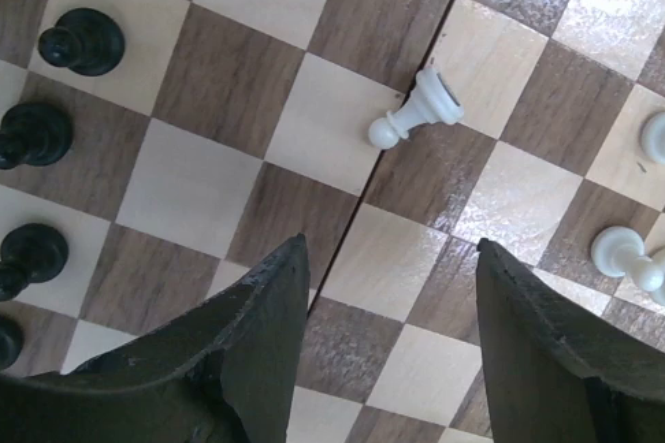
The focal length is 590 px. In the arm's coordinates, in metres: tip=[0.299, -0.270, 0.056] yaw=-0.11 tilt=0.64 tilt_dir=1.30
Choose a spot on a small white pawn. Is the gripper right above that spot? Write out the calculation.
Small white pawn: pixel (433, 105)
Spot straight below the gripper: (384, 227)
Gap right in the picture ≈ 0.011 m
Gap up in the picture ≈ 0.035 m
Picture right, in the arm's axes = (cos(yaw), sin(yaw)) = (cos(-0.11), sin(-0.11)) = (0.994, -0.110)
Picture up, in the arm's axes = (-sin(yaw), cos(yaw)) = (0.110, 0.994)
Move = gap right × picture right + gap up × picture up = 0.011 × (0.994, -0.110) + 0.035 × (0.110, 0.994) = (0.015, 0.034) m
Target = tip + move = (0.299, -0.270) + (0.015, 0.034) = (0.314, -0.236) m
Length of the move = √(0.015² + 0.034²) = 0.037 m
Lined up (within 0.02 m)? 0.037 ≥ 0.02, so no
